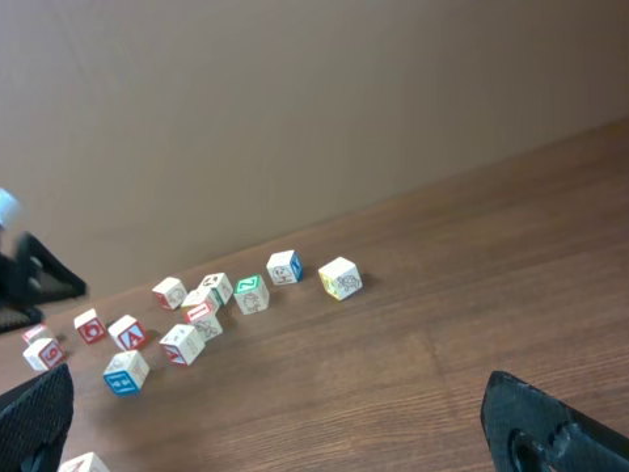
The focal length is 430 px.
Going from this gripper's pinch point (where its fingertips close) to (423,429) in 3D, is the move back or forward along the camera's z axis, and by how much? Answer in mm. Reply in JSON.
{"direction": "forward", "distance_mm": 200}

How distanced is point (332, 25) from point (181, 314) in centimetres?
41.1

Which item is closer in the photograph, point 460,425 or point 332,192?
point 460,425

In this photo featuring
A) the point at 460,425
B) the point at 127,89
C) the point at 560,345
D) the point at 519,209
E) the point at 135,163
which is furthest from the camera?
the point at 135,163

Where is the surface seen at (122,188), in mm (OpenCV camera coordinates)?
(-278, -69, 593)

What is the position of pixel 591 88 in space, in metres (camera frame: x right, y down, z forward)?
(0.370, -0.198, 0.599)

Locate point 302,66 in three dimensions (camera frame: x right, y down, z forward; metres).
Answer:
(-0.017, -0.220, 0.549)

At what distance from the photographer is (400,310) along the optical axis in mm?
411

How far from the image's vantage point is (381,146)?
60.5 centimetres

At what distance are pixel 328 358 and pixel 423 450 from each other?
0.121m

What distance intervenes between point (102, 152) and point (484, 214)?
0.504 metres

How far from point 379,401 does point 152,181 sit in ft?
1.441

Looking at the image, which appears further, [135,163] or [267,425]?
[135,163]

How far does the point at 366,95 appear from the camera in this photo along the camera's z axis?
22.58 inches

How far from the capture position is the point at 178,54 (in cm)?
52.7

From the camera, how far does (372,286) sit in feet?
1.507

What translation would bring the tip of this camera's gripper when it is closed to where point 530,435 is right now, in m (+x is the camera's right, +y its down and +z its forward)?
(0.048, 0.002, -0.013)

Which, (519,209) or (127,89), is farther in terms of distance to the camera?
(127,89)

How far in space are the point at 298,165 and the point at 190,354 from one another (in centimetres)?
30.0

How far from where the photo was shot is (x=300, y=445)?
0.311 m

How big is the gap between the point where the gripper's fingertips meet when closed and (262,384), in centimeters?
30.3

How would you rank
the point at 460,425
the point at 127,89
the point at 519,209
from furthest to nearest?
the point at 127,89, the point at 519,209, the point at 460,425

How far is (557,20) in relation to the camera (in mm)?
558

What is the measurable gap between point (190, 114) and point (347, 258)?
0.932ft

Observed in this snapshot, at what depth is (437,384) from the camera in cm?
32.2

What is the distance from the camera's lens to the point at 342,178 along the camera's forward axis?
24.41 inches

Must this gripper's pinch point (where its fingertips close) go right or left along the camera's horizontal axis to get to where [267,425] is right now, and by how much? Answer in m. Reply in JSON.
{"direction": "left", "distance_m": 0.029}
